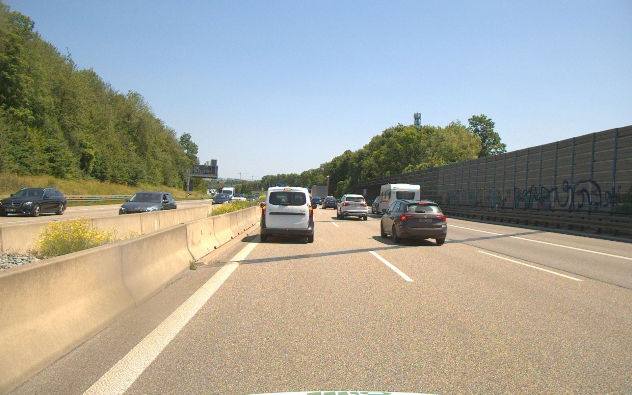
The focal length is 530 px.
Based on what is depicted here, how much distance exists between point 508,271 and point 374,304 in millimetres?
4945

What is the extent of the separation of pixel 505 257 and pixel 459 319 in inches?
320

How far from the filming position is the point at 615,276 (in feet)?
35.8

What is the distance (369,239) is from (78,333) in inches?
602

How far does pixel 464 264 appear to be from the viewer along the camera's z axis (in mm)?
12444

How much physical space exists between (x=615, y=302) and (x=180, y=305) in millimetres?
6473

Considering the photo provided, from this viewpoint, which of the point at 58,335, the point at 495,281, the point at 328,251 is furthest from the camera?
the point at 328,251

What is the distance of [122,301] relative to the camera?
6.56 m

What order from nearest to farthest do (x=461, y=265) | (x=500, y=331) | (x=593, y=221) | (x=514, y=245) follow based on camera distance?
1. (x=500, y=331)
2. (x=461, y=265)
3. (x=514, y=245)
4. (x=593, y=221)

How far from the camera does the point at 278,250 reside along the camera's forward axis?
15.0 meters

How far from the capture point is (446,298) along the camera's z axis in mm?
8243

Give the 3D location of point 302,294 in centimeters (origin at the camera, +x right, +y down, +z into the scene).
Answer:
(-30, 150, 834)

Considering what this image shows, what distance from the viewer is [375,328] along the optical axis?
6274 millimetres

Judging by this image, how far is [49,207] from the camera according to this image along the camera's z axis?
1156 inches

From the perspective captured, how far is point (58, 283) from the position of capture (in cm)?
512

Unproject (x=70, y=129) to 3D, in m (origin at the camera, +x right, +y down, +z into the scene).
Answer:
(-35.12, -8.66, 74.58)

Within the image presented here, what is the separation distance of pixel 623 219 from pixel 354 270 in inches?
771

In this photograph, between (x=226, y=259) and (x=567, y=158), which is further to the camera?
(x=567, y=158)

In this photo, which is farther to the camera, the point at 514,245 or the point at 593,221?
the point at 593,221

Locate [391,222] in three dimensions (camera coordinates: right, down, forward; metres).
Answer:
(2.58, 0.98, 19.48)

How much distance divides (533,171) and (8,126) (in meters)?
49.4

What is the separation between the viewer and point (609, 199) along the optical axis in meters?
26.5

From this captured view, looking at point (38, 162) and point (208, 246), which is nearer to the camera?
point (208, 246)
